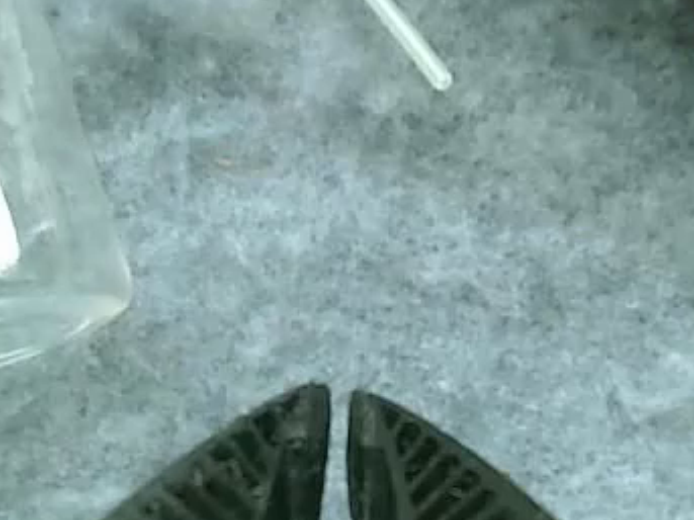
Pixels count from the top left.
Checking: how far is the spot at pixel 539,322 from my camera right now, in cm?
The spot at pixel 539,322 sits about 13.5 centimeters away.
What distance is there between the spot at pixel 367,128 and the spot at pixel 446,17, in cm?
roughly 2.2 centimeters
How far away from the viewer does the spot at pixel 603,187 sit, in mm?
It's roughly 136 millimeters from the lens.
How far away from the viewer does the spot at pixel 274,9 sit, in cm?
I'd say 14.6 centimeters.
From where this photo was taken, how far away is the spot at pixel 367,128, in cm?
14.2 centimeters, roughly.
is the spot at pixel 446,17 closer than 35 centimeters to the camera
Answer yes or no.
Yes.
